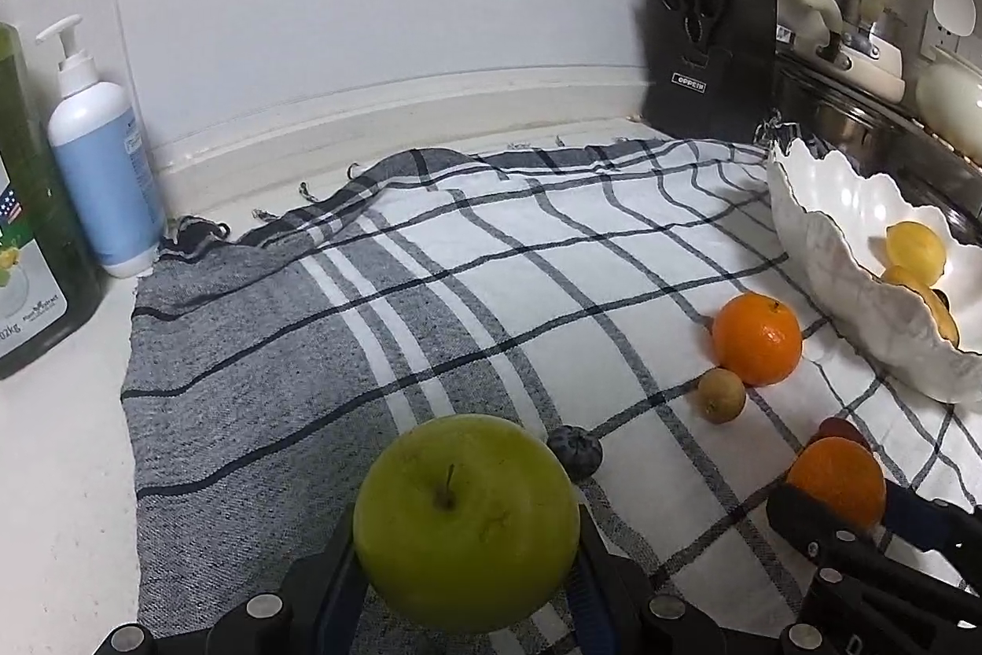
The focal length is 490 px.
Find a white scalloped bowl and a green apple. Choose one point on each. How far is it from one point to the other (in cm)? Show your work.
White scalloped bowl: at (813, 218), depth ~ 20.4 cm
Green apple: at (468, 513), depth ~ 8.6 cm
Gap in the image plane ~ 22.6 cm
Depth gap = 20.4 - 8.6 = 11.8 cm
Straight-line distance = sqrt(gap in the image plane**2 + depth gap**2) = sqrt(22.6**2 + 11.8**2) = 25.5 cm
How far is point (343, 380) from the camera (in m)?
0.211
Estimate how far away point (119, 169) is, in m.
0.220
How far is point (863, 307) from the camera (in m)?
0.194
